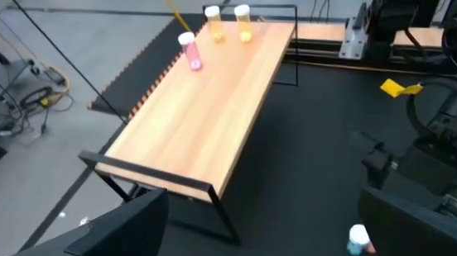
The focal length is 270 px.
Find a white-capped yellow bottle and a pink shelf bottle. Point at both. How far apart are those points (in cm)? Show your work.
White-capped yellow bottle: at (243, 12), depth ≈ 47.2 cm
Pink shelf bottle: at (186, 38), depth ≈ 44.1 cm
Difference in the image plane ≈ 11.1 cm
Depth difference = 47.2 − 44.1 = 3.1 cm
Total distance = √(difference in the image plane² + depth difference²) = √(11.1² + 3.1²) = 11.5 cm
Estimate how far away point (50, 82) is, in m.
2.478
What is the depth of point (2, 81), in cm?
245.4
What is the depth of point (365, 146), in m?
0.330
